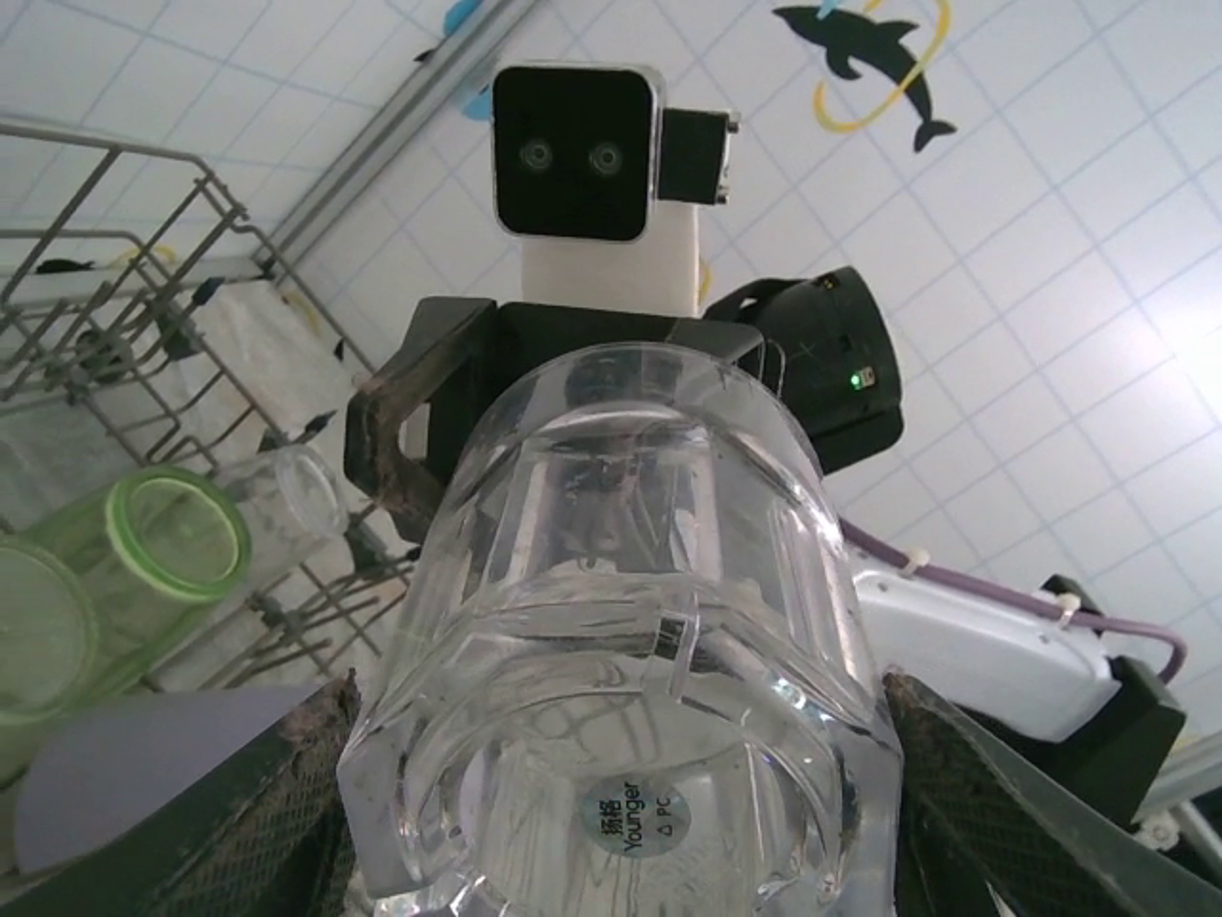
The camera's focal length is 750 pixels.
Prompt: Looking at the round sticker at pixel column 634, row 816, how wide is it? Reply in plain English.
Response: The width of the round sticker at pixel column 634, row 816 is 12 mm.

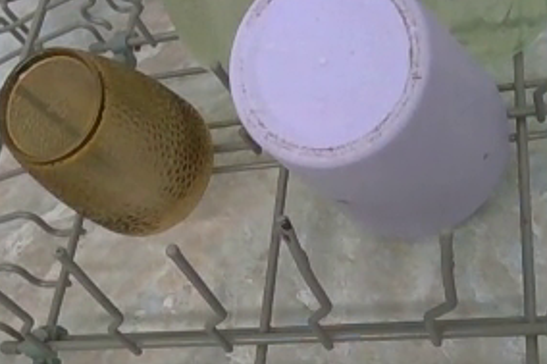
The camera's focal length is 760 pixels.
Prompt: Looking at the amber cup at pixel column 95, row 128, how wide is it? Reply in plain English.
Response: The width of the amber cup at pixel column 95, row 128 is 63 mm.

